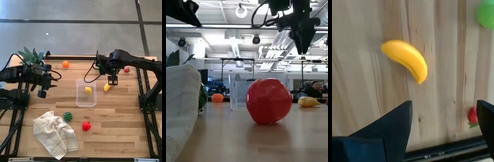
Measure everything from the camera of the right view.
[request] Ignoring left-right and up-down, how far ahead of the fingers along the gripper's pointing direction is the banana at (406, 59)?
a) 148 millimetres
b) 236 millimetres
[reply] a) 148 millimetres
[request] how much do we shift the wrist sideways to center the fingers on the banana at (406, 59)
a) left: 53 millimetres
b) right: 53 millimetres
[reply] a) left: 53 millimetres
